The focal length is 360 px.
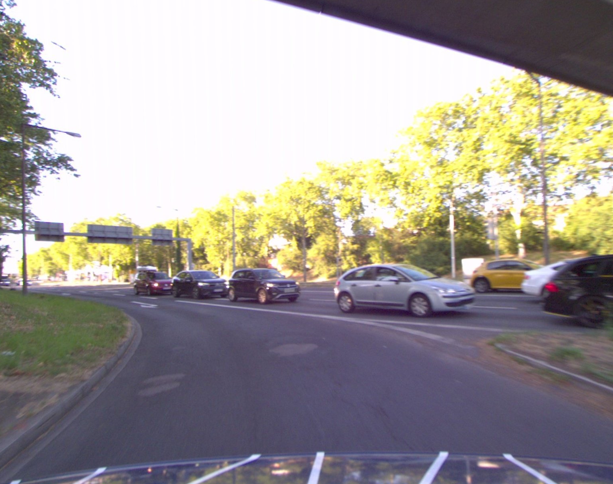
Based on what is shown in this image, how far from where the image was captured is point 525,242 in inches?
1652

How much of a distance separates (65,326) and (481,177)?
44637 mm

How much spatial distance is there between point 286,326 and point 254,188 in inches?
2803

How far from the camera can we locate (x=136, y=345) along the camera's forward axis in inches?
326

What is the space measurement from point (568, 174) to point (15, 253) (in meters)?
46.5

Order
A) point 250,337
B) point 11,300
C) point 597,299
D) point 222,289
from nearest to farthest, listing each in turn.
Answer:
point 597,299
point 250,337
point 11,300
point 222,289

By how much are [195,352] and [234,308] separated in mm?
7829

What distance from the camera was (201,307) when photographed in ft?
52.7

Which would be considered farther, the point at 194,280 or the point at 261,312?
the point at 194,280

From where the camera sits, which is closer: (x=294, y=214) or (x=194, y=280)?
(x=194, y=280)

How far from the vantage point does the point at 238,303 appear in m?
17.3

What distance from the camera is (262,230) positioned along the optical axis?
72.0 m

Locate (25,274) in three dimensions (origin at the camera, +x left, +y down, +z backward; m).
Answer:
(15.46, 1.88, -20.76)

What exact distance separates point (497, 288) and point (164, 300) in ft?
56.5

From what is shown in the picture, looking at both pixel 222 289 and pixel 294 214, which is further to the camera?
pixel 294 214

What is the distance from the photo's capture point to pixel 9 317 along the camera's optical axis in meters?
9.77

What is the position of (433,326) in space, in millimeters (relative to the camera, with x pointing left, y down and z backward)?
(-3061, 2014, -8464)

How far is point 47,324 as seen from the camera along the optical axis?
399 inches

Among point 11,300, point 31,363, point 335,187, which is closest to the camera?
point 31,363

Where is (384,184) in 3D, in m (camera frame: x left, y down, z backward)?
(-10.20, -7.38, -47.47)

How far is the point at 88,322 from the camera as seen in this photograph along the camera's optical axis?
1043 cm

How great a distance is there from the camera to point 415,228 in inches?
2228

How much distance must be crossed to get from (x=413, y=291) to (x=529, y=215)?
47908 mm
